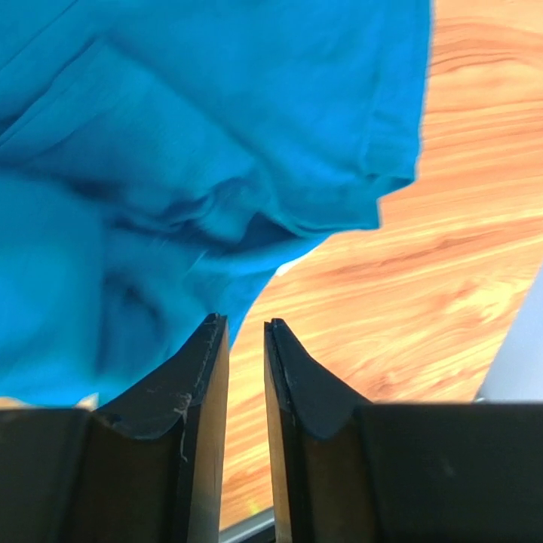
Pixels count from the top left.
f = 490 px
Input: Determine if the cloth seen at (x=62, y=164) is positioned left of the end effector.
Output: yes
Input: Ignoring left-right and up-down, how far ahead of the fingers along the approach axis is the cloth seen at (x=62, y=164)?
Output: 6.2 centimeters
